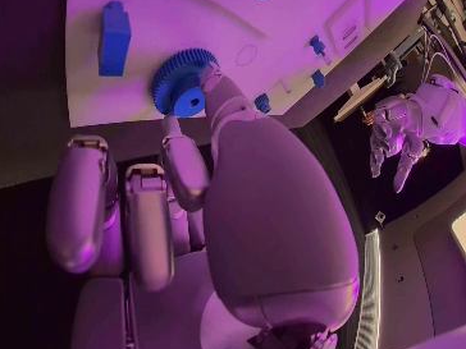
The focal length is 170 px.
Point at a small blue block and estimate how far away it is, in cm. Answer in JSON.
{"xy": [115, 33], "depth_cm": 5.7}
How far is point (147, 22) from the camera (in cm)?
8.4
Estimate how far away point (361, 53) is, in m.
0.29
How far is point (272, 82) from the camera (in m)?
0.22
